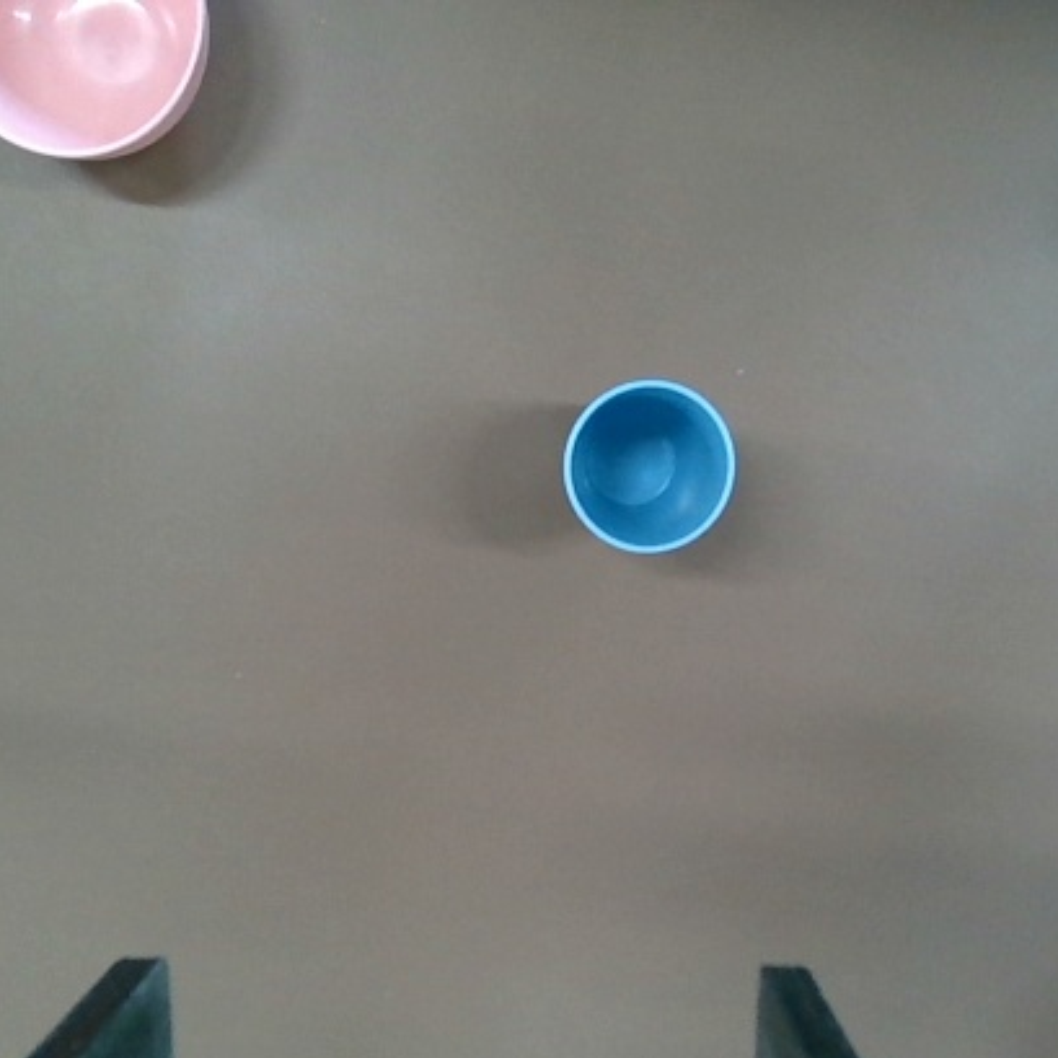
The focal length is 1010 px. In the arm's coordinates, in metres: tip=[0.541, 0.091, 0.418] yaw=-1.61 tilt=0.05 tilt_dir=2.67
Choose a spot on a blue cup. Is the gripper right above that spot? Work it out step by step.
Blue cup: pixel (650, 451)
Going straight down, the gripper lands at: (527, 612)
Error right in the picture ≈ 0.069 m
Error up in the picture ≈ 0.092 m
Picture right, in the arm's axes = (cos(yaw), sin(yaw)) = (cos(-1.61), sin(-1.61)) = (-0.039, -0.999)
Picture up, in the arm's axes = (-sin(yaw), cos(yaw)) = (0.999, -0.039)
Move = error right * picture right + error up * picture up = 0.069 * (-0.039, -0.999) + 0.092 * (0.999, -0.039) = (0.089, -0.073) m
New position = tip + move = (0.541, 0.091) + (0.089, -0.073) = (0.630, 0.018) m
Distance to move = sqrt(0.089^2 + (-0.073)^2) = 0.115 m
Lined up (within 0.02 m)? 0.115 >= 0.02, so no
